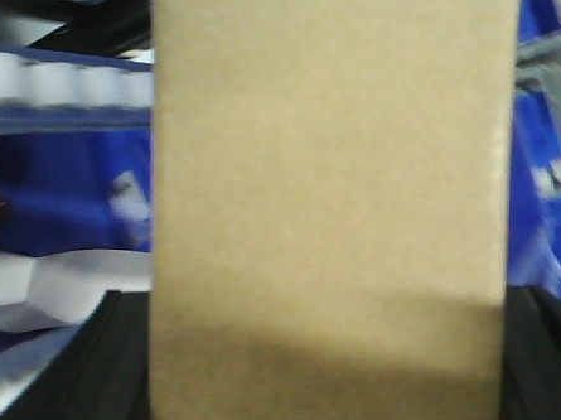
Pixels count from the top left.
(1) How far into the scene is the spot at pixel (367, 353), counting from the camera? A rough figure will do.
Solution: It's roughly 10 cm from the lens.
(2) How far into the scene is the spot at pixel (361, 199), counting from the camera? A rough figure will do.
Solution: It's roughly 10 cm from the lens.
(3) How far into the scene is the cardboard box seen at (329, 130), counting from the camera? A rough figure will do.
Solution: It's roughly 10 cm from the lens.
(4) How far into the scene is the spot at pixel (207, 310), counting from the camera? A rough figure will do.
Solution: It's roughly 10 cm from the lens.
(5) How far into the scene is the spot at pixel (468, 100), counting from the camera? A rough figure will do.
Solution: It's roughly 9 cm from the lens.
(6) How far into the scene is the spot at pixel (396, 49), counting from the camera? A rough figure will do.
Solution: It's roughly 9 cm from the lens.
